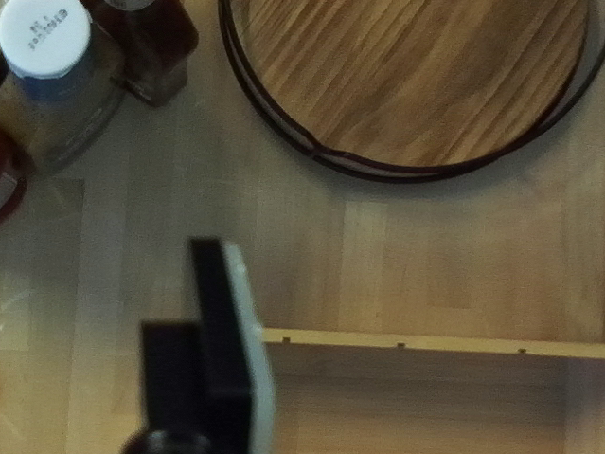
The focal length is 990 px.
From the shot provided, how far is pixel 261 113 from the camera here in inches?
25.11

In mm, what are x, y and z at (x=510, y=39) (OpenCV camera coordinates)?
(126, -117, 663)

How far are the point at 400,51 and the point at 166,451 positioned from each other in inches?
21.91

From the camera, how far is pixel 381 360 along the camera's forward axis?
0.646 metres

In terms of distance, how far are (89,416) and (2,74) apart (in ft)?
0.757

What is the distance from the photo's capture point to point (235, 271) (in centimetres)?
15.6

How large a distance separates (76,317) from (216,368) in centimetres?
51.4

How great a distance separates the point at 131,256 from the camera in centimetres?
63.2

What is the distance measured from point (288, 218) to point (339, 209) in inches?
1.32

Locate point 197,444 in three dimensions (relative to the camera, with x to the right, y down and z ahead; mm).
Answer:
(-12, 26, 116)

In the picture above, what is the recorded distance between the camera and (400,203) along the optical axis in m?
0.666

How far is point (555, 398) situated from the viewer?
26.17 inches

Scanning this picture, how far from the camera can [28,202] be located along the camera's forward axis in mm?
623

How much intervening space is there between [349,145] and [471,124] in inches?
3.04

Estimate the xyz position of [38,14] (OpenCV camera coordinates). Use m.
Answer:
(-0.116, -0.094, 0.427)

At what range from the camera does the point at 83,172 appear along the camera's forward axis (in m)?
0.631

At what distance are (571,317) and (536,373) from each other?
0.150 ft

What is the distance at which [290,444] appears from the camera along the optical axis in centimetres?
63.2
